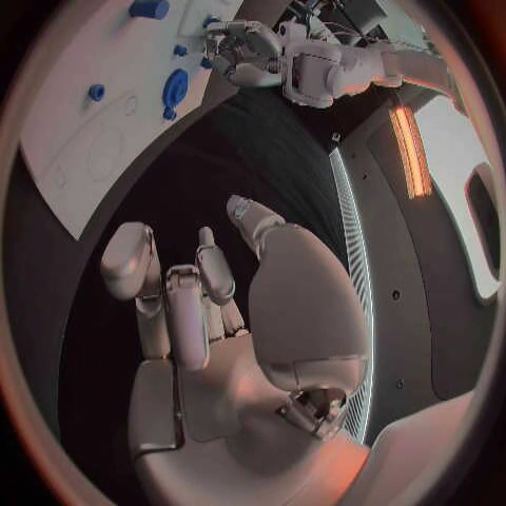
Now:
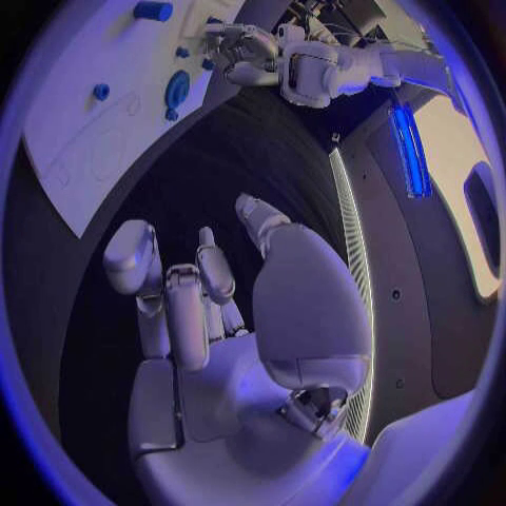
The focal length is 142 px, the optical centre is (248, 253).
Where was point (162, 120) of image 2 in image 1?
[160, 120]
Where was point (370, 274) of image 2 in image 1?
[370, 275]
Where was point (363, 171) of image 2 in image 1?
[363, 171]
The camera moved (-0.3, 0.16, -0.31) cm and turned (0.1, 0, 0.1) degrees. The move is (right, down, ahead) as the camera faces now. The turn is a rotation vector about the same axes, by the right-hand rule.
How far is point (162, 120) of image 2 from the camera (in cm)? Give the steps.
In image 1: (160, 120)
Lens distortion: too large to triangulate
Estimated depth ~ 19.7 cm
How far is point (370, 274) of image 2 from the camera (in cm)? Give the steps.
In image 1: (370, 275)
Lens distortion: too large to triangulate
Estimated depth ~ 104.4 cm
